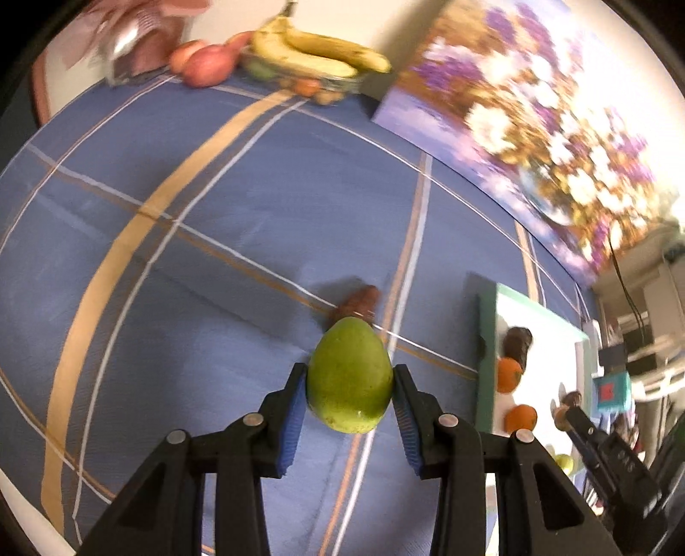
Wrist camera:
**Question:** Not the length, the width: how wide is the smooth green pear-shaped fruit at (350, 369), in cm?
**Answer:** 3.7 centimeters.

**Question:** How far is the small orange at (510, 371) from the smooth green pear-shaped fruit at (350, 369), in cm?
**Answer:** 19.2 centimeters.

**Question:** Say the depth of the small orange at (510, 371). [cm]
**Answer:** 21.1 centimeters.

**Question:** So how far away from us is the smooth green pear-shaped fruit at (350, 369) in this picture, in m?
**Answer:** 0.104 meters.

